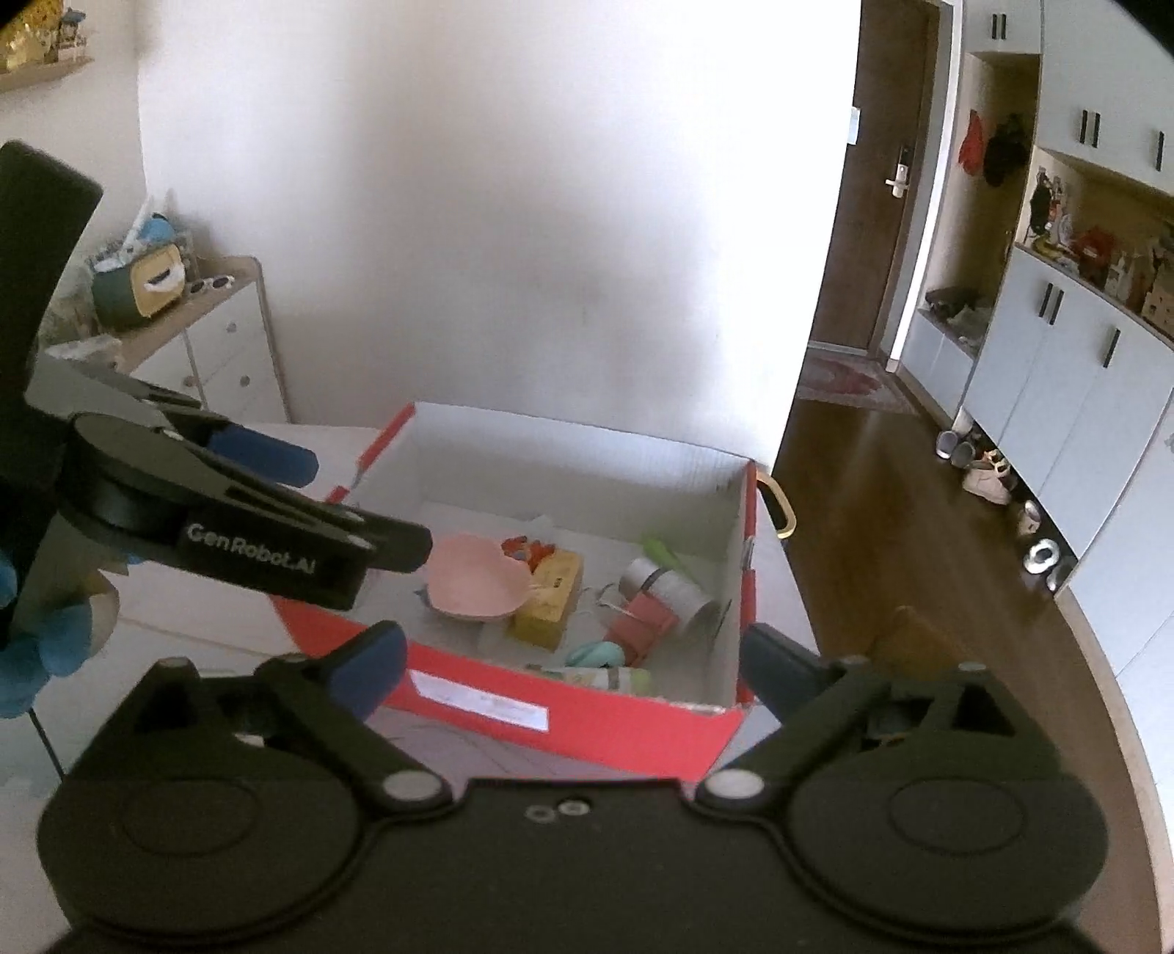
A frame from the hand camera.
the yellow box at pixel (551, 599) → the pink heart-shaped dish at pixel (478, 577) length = 54mm
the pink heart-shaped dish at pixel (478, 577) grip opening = 74mm
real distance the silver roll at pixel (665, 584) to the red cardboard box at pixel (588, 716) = 139mm
